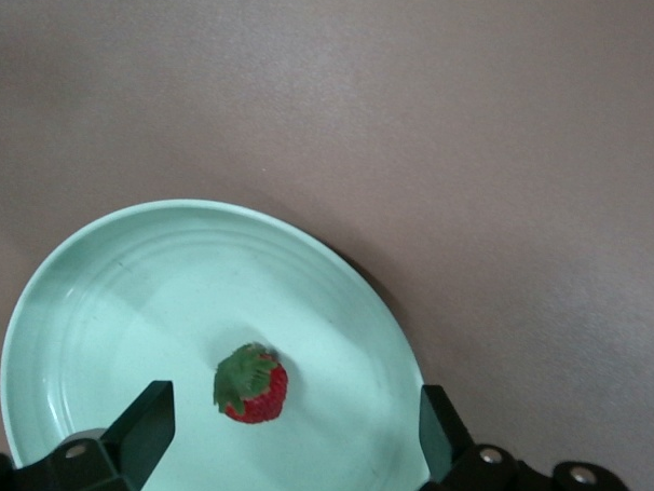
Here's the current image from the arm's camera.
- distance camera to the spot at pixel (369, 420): 191 millimeters.
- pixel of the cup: No cup in view.
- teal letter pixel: Not in view.
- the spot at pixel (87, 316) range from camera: 203 millimeters.
